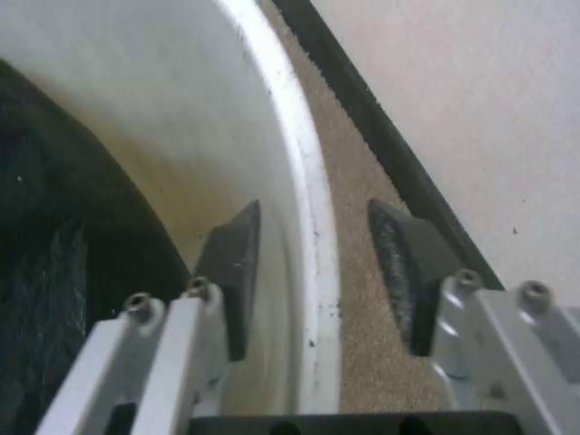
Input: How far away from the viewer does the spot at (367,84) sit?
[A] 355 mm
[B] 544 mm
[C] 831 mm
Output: A
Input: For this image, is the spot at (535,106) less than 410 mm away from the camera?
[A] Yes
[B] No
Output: A
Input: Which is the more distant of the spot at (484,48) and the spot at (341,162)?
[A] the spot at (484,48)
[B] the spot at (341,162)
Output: B
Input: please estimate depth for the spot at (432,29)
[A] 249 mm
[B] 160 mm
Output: A
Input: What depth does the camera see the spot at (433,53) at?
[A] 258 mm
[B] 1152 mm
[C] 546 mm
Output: A
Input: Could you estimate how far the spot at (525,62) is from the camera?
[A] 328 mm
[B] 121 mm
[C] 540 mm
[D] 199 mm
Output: D
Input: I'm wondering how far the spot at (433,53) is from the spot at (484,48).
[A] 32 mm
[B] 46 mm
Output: B
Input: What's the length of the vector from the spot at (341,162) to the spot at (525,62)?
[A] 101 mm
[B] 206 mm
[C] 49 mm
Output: B
